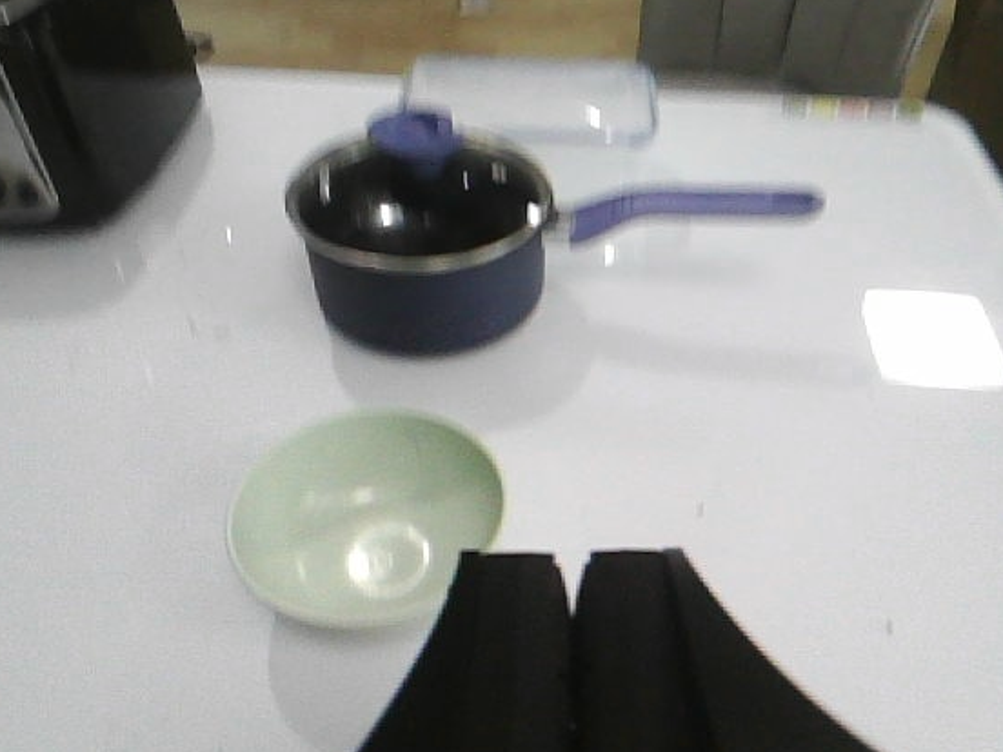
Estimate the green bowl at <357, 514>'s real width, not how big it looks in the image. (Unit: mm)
Best guess: 135 mm.

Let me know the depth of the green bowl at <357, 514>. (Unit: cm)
I'd say 50.6 cm.

